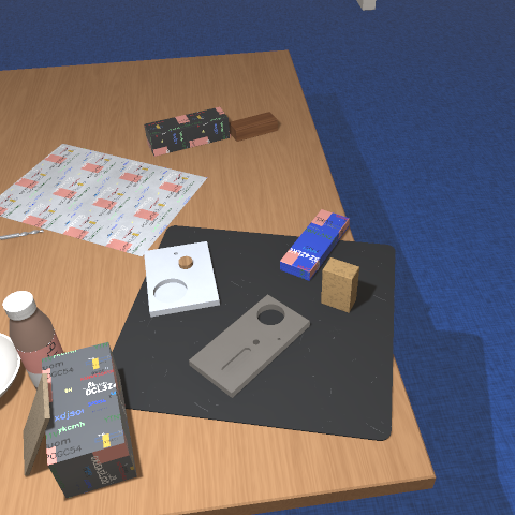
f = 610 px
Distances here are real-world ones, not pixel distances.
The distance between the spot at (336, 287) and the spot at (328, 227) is 144 millimeters.
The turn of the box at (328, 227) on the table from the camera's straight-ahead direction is 33°.
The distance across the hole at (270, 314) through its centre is 36 millimeters.
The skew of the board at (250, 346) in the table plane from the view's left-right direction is 47°.
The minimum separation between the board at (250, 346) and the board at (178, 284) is 42 millimeters.
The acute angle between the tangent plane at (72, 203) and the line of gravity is 90°.
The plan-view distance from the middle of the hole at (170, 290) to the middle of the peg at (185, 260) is 53 millimeters.
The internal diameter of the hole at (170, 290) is 45 millimeters.
